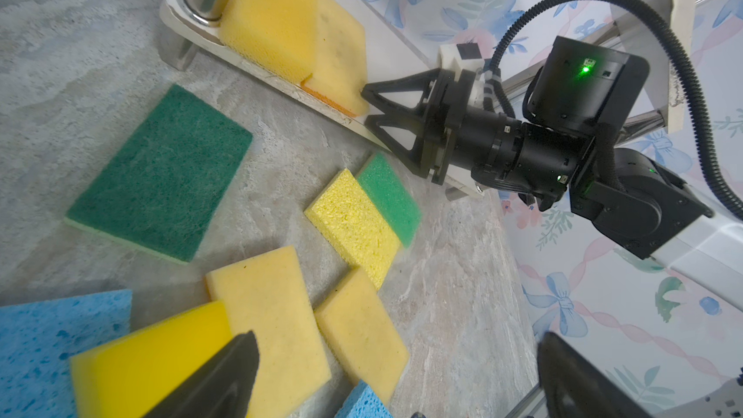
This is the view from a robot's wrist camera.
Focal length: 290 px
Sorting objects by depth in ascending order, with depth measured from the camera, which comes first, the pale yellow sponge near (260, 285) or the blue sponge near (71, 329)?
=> the blue sponge
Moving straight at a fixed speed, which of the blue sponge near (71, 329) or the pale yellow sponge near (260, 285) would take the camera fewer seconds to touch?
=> the blue sponge
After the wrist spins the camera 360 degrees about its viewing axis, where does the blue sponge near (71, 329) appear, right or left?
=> left
